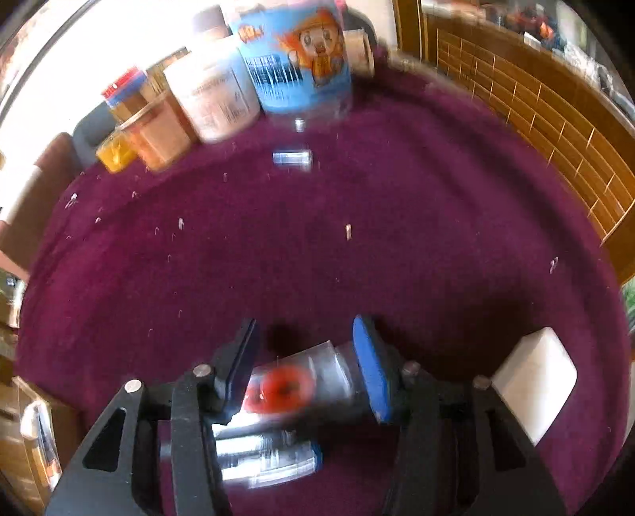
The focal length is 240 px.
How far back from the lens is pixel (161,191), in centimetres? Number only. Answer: 22.8
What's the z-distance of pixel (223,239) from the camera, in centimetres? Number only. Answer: 17.4
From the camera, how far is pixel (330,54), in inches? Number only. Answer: 6.2
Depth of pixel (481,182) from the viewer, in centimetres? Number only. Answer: 14.4
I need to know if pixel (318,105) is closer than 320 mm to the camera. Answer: yes
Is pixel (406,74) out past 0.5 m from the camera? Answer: no
